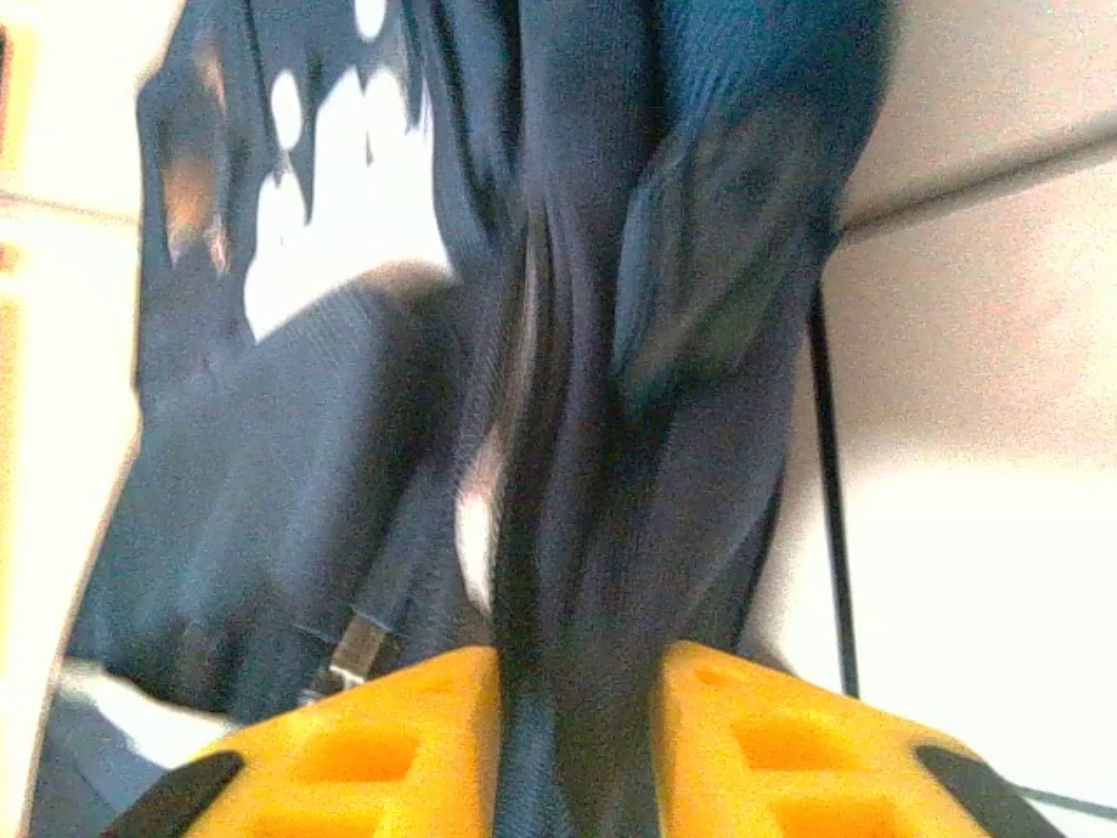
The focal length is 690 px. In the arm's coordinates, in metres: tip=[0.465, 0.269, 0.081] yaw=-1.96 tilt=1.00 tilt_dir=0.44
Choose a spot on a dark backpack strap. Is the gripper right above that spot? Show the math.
Dark backpack strap: at (594, 526)
Going straight down, the gripper lands at: (573, 680)
Offset right in the image ~ 0.001 m
Offset up in the image ~ 0.020 m
Image right, in the arm's axes = (cos(yaw), sin(yaw)) = (cos(-1.96), sin(-1.96)) = (-0.379, -0.925)
Image up, in the arm's axes = (-sin(yaw), cos(yaw)) = (0.925, -0.379)
Move = offset right * image right + offset up * image up = 0.001 * (-0.379, -0.925) + 0.020 * (0.925, -0.379) = (0.018, -0.009) m
New position = tip + move = (0.465, 0.269) + (0.018, -0.009) = (0.483, 0.260) m
Length of the move = sqrt(0.018**2 + (-0.009)**2) = 0.02012 m
Lined up (within 0.02 m)? 0.02012 >= 0.02, so no
